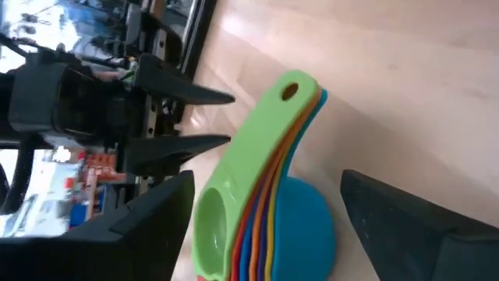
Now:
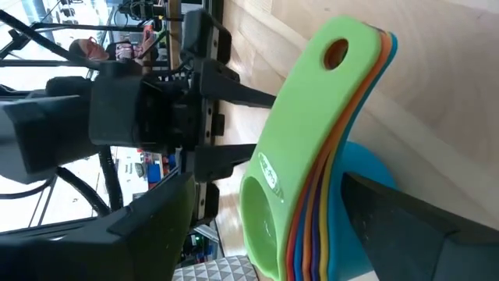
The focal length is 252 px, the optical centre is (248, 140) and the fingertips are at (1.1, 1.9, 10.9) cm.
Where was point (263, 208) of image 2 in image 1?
[216, 221]
